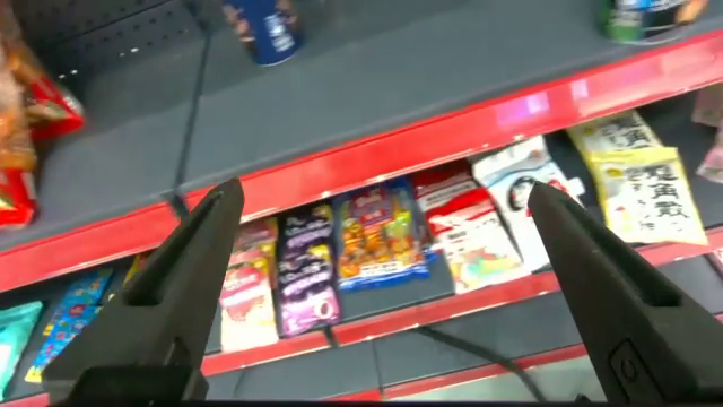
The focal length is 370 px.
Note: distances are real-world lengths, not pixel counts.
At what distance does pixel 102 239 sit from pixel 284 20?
0.926 feet

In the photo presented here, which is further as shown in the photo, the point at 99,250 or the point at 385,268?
the point at 385,268

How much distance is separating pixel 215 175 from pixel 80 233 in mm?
150

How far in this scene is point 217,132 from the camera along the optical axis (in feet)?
1.203

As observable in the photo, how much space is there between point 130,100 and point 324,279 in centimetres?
41.8

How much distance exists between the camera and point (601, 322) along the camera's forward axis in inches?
3.51

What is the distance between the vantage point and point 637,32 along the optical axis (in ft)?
0.903

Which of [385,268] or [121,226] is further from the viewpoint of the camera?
[385,268]

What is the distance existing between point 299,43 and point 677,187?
64.0cm

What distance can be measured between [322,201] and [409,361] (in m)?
0.496

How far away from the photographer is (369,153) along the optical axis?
1.013ft

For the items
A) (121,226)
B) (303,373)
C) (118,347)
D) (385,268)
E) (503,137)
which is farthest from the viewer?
(303,373)

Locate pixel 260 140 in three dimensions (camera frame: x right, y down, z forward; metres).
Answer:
(-0.092, -0.065, 0.339)

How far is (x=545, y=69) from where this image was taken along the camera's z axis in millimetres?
289

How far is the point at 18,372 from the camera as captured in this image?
0.802 m

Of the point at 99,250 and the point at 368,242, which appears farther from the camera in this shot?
the point at 368,242

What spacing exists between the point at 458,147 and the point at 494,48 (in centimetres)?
9.9

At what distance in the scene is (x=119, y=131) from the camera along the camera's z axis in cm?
42.9

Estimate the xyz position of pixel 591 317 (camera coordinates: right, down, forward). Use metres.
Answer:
(0.059, 0.027, 0.094)

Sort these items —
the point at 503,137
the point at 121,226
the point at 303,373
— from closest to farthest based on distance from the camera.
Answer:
the point at 503,137 < the point at 121,226 < the point at 303,373

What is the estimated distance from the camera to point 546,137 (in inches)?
29.68

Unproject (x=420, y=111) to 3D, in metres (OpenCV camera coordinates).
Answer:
(0.049, -0.082, 0.301)

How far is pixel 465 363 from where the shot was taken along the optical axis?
0.934 m
